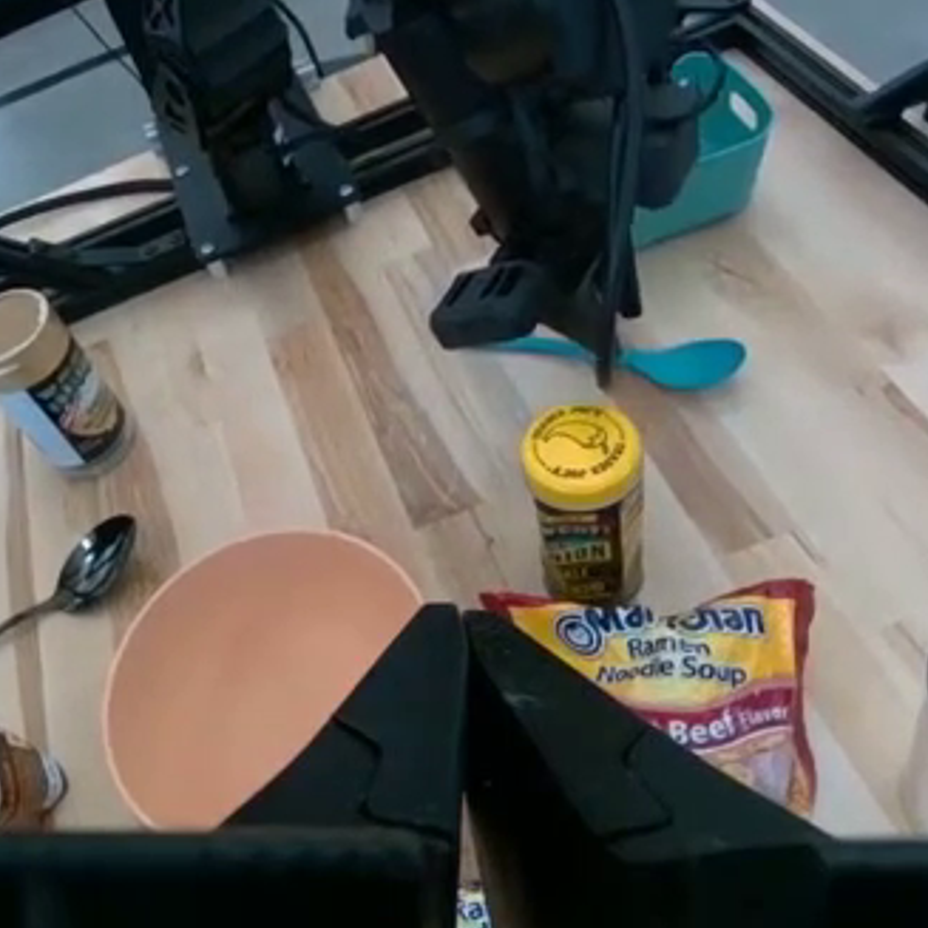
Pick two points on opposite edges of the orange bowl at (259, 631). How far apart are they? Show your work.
Physical size ≈ 14.7 cm
Edge pixels: (123, 794), (343, 537)
Size in pixels = sqrt((343 - 123)^2 + (794 - 537)^2) = 338 px
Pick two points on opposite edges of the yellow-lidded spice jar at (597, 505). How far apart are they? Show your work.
Physical size ≈ 4.2 cm
Edge pixels: (537, 505), (639, 505)
Size in pixels = 639 - 537 = 102 px
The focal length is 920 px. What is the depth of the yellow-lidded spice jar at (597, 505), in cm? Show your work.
Distance = focal length * physical size / size in pixels = 920 * 4.2 / 102 = 37.9 cm
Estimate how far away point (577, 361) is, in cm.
54.5
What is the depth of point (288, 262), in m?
0.661
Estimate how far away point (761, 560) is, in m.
0.446
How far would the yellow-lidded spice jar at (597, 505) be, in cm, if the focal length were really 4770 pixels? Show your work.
Distance = focal length * physical size / size in pixels = 4770 * 4.2 / 102 = 196.4 cm
